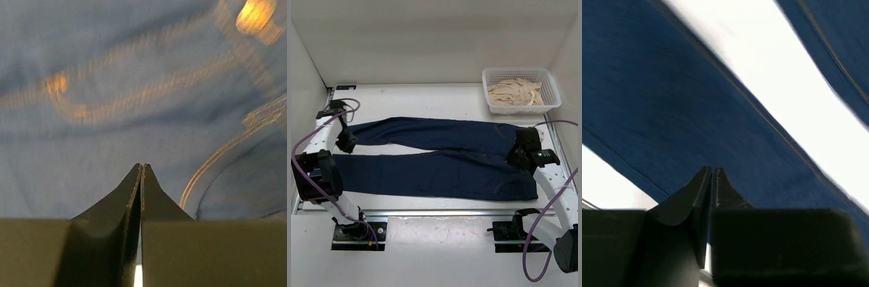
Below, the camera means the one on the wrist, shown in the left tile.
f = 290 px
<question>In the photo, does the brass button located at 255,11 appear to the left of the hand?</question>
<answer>no</answer>
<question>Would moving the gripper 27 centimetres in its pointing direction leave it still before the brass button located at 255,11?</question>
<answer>no</answer>
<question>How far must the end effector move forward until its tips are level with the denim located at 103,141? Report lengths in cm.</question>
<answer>about 9 centimetres</answer>
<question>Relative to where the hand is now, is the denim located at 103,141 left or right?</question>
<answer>left</answer>
